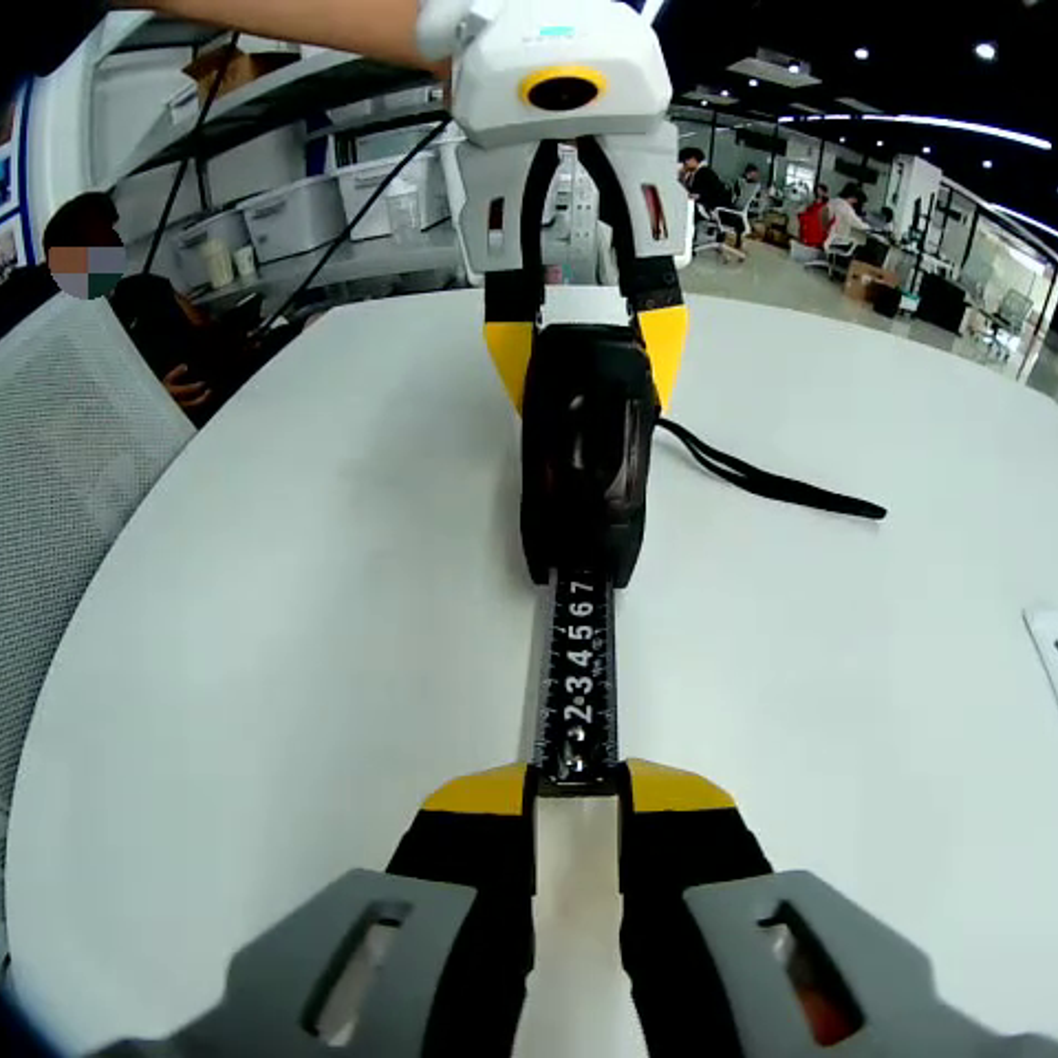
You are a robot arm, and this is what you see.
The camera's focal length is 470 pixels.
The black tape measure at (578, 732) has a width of 0.8 inches.
